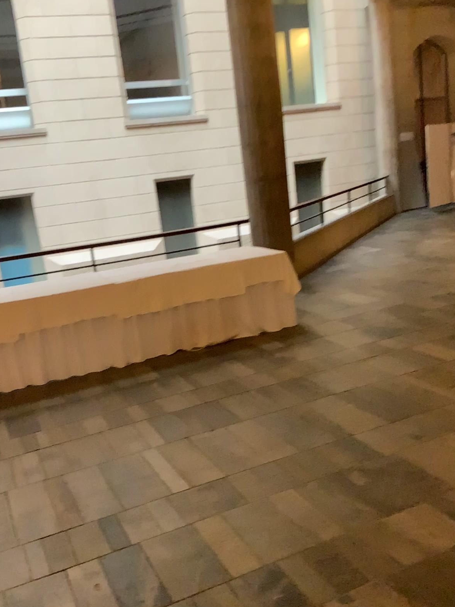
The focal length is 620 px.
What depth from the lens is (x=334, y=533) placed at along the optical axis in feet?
8.50

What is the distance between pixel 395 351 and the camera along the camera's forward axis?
4.80 meters

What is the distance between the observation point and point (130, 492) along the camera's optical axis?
312 centimetres

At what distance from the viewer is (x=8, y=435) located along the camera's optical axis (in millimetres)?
4076

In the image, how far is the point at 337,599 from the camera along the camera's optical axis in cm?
219

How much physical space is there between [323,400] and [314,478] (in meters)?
1.04

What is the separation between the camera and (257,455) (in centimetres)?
338

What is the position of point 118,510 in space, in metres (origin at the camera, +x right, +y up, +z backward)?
(-0.53, -1.01, -2.96)

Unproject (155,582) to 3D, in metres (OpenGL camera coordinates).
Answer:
(-0.28, -1.10, -2.41)

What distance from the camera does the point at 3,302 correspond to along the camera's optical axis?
4.94 meters

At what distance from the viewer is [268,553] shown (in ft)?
8.24

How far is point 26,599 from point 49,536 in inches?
16.9

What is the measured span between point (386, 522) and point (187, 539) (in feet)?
2.82

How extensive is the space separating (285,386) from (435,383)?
3.32 feet

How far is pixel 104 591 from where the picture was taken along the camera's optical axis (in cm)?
239

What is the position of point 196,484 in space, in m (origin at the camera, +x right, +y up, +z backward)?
(-0.16, -0.93, -3.14)
